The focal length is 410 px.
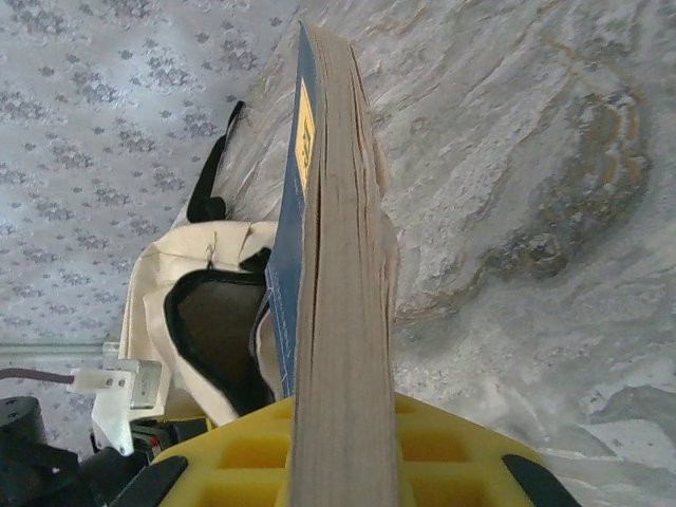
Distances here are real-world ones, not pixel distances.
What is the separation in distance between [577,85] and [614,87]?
0.76 inches

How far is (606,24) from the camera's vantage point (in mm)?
220

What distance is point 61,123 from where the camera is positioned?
505 millimetres

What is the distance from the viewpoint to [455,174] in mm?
280

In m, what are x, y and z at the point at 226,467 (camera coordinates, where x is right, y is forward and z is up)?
(-0.017, 0.061, -0.032)

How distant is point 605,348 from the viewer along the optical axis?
7.88 inches

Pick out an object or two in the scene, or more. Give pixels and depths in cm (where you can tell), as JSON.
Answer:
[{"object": "book", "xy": [338, 264], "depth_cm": 7.0}, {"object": "bag", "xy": [148, 285]}]

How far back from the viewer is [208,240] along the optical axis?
0.462m

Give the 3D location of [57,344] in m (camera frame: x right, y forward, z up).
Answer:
(-0.619, 0.897, -0.200)

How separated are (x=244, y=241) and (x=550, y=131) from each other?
0.302m

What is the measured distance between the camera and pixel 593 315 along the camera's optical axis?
0.676 ft

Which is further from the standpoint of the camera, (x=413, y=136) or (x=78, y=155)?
(x=78, y=155)

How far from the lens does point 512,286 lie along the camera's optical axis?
9.42 inches

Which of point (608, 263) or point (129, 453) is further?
point (129, 453)

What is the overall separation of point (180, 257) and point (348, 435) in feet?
1.532

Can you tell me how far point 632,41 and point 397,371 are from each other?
23.7 cm

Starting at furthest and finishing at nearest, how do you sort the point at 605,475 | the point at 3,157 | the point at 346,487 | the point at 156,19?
the point at 3,157
the point at 156,19
the point at 605,475
the point at 346,487

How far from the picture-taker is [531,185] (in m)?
0.239
